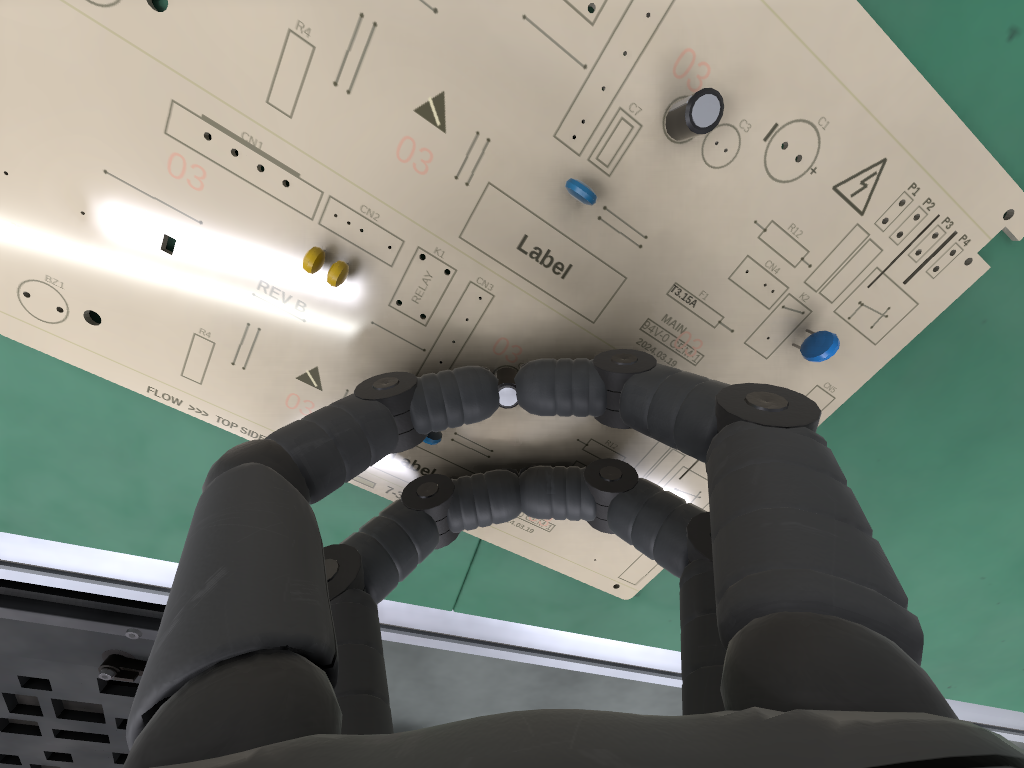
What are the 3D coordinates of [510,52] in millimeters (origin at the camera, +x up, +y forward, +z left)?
(71, 85, 0)

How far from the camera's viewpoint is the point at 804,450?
0.206 feet

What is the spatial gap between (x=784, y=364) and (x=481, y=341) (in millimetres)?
91

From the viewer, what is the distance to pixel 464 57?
0.085 metres

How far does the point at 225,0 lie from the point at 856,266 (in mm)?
160

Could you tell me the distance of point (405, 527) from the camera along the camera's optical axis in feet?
0.353

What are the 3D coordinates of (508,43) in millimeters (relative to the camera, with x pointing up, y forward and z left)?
(72, 84, 1)

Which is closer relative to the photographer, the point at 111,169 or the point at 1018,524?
the point at 111,169

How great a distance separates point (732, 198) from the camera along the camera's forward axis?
0.324ft

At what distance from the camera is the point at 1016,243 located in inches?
4.24

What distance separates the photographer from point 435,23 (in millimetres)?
82

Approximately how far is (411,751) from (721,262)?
0.379 ft

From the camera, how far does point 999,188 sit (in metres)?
0.100

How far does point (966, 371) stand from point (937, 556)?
88mm

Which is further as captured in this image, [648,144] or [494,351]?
[494,351]

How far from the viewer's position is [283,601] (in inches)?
1.89

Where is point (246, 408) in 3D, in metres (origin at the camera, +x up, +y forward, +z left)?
(-0.007, 0.119, 0.080)

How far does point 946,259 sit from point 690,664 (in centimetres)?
12.5

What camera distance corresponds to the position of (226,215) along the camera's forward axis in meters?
0.096

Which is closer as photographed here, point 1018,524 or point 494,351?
point 494,351

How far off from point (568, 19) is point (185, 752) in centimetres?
12.5
